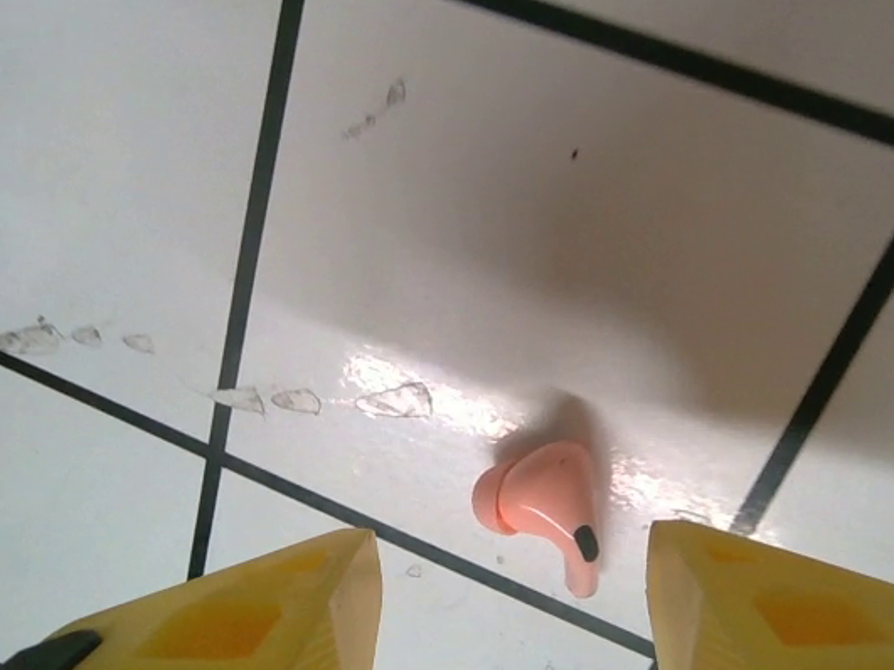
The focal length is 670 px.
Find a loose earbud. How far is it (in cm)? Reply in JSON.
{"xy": [539, 512], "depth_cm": 10.4}
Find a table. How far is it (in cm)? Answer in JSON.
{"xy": [632, 157], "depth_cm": 10.0}
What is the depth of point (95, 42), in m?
0.116
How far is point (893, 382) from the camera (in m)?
0.101
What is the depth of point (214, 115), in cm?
11.5
